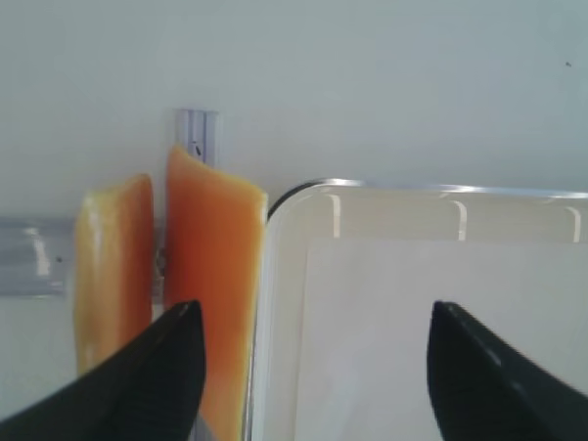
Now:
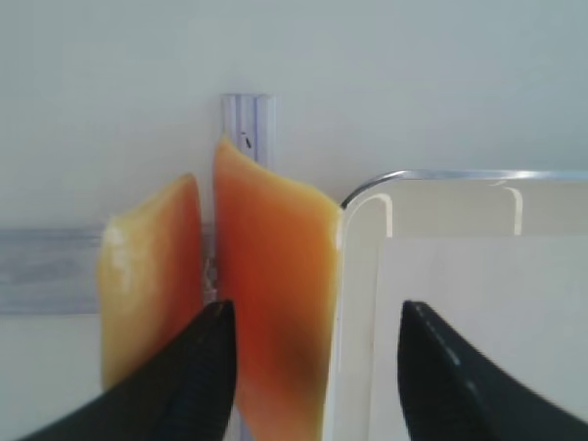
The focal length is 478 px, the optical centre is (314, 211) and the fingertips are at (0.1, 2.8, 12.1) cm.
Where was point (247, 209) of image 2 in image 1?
[194, 201]
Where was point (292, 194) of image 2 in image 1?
[230, 185]
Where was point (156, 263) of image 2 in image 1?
[120, 233]
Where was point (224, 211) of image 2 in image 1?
[174, 207]
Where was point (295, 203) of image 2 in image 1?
[232, 192]
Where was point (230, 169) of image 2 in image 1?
[181, 170]
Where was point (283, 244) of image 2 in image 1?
[221, 226]
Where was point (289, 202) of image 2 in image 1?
[227, 192]
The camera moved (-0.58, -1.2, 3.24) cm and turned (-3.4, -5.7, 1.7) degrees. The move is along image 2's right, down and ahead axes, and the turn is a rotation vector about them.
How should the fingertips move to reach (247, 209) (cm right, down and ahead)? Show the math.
Match in image 1: (194, 201)
Lens distortion: small
With the camera's turn undone = (194, 201) rotated by (3.4, 5.7, -1.7) degrees = (243, 176)
Disparity in y = 176 - 209 = -33 px
Pixels from centre = 176 - 211 = -35 px
Depth = (focal length × move down - pixels from centre × move ahead) / disparity = (478 × (-1.2) - (-35) × 3.24) / (-33) = (-573.6 - (-113.4)) / (-33) = -460.2 / (-33) = 13.9 cm
Right of the camera = (x - centre x) × depth / focal length = (247 - 314) × 13.9 / 478 = -1.9 cm
Down from the camera = (y - centre y) × depth / focal length = (209 - 211) × 13.9 / 478 = -0.1 cm
From the fingertips = (right, down, depth) - fingertips = (-1.9, -0.1, 13.9) - (0.1, 2.8, 12.1) = (-2.0, -2.9, 1.8) cm
Between the fingers? no
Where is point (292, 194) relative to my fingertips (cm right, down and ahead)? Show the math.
Match in image 1: (230, 185)
Lens distortion: small
With the camera's turn undone = (230, 185) rotated by (3.4, 5.7, -1.7) degrees = (277, 159)
Disparity in y = 159 - 194 = -35 px
Pixels from centre = 159 - 211 = -52 px
Depth = (focal length × move down - pixels from centre × move ahead) / disparity = (478 × (-1.2) - (-52) × 3.24) / (-35) = (-573.6 - (-168.48)) / (-35) = -405.12 / (-35) = 11.6 cm
Right of the camera = (x - centre x) × depth / focal length = (292 - 314) × 11.6 / 478 = -0.5 cm
Down from the camera = (y - centre y) × depth / focal length = (194 - 211) × 11.6 / 478 = -0.4 cm
From the fingertips = (right, down, depth) - fingertips = (-0.5, -0.4, 11.6) - (0.1, 2.8, 12.1) = (-0.6, -3.2, -0.5) cm
Between the fingers? no
